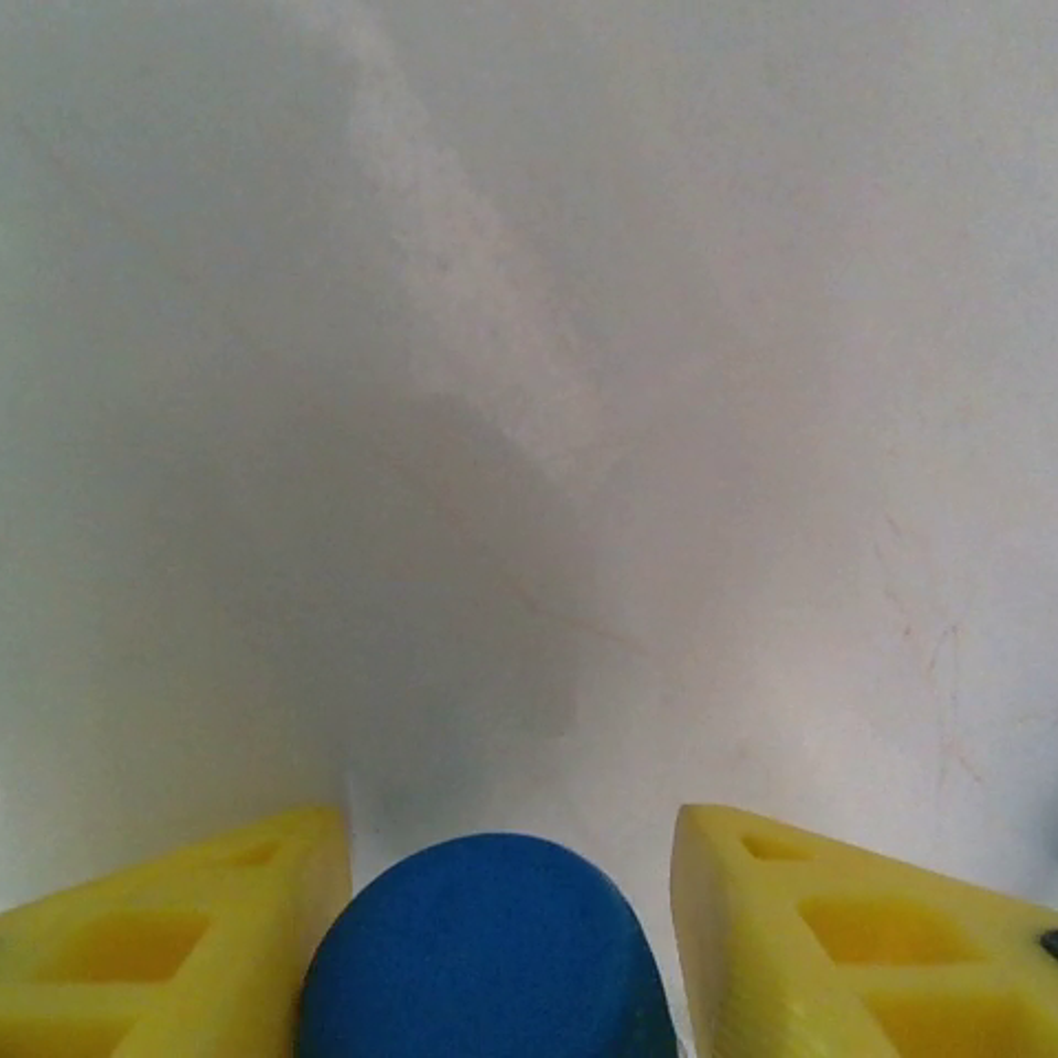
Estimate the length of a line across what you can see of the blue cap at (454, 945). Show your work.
Real size ≈ 2.6 cm
Endpoints: (322, 945), (646, 945)
Size in the image = 646 − 322 = 324 px
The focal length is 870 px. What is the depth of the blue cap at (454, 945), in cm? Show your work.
Distance = focal length × real size / size in the image = 870 × 2.6 / 324 = 7.0 cm
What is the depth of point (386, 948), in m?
0.069
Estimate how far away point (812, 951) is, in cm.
6.2
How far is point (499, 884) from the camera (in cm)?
7.3
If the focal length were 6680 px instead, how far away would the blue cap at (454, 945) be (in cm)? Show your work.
Distance = focal length × real size / size in the image = 6680 × 2.6 / 324 = 53.6 cm
